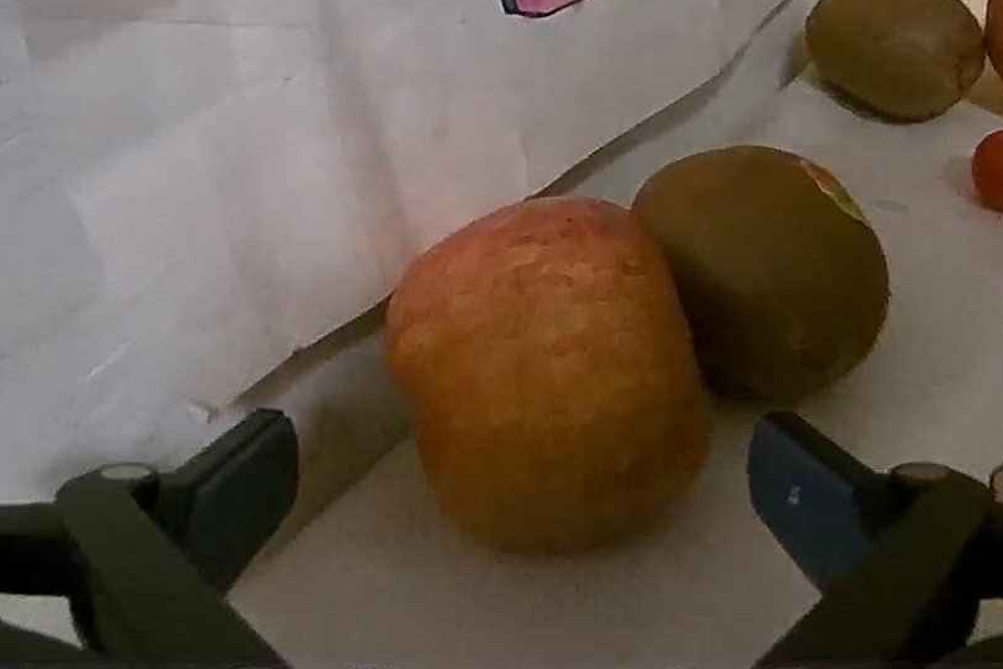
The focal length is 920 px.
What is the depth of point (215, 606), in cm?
7.1
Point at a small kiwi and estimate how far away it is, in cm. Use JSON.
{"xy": [897, 44], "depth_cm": 28.7}
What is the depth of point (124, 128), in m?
0.14
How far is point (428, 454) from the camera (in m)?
0.16
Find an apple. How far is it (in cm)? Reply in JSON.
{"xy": [538, 352], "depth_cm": 15.0}
